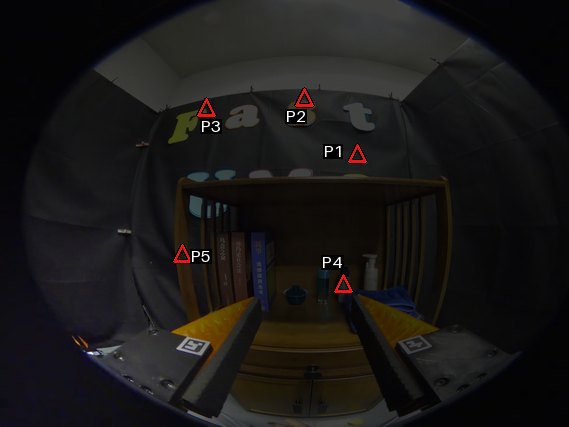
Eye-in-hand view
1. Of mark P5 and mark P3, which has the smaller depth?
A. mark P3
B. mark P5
B. mark P5
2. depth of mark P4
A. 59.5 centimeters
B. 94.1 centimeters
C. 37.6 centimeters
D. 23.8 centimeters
A. 59.5 centimeters
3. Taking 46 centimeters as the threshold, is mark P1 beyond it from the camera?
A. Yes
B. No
A. Yes
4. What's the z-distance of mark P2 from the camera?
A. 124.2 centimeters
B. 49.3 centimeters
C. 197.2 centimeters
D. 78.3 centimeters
A. 124.2 centimeters
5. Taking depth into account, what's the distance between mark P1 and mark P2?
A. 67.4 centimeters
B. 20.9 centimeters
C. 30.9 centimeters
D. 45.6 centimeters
A. 67.4 centimeters
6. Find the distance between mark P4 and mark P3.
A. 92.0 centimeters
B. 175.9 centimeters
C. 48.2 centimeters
B. 175.9 centimeters
